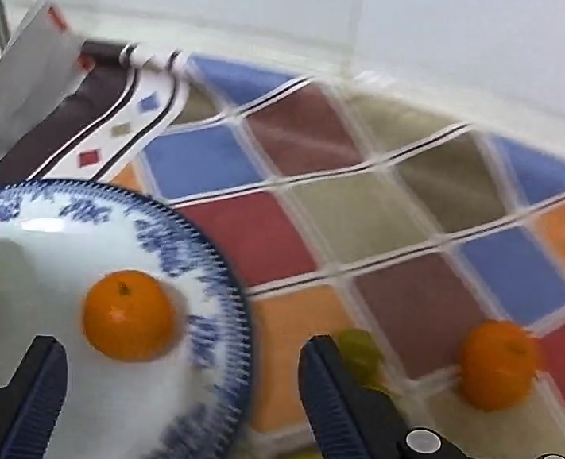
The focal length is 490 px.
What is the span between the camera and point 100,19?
352 mm

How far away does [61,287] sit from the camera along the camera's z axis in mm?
226

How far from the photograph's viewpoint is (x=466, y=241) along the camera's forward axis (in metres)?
0.29

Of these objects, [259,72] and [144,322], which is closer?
[144,322]

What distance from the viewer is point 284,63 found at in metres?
0.33

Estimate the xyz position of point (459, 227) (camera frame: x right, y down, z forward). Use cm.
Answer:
(11.5, -0.1, 30.2)

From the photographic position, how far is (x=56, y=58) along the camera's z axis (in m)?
0.32

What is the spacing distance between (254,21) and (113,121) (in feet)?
0.42

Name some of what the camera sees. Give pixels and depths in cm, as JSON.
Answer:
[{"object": "patterned mat", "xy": [534, 239], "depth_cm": 30.5}, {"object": "blue-and-white plate", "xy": [216, 302], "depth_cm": 22.4}, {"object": "orange mandarin", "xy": [129, 314], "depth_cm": 19.0}]

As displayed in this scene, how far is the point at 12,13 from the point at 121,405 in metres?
0.37

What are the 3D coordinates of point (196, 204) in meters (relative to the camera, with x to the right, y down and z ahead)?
(-0.051, -0.015, 0.287)

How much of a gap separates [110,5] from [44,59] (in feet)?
0.25

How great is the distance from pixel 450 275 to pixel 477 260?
27 mm

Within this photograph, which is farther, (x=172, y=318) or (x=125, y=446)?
(x=172, y=318)

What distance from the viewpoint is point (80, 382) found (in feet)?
0.64

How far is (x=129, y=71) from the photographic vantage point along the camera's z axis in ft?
1.16

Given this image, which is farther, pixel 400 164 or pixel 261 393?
pixel 400 164

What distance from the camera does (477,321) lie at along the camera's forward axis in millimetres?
252
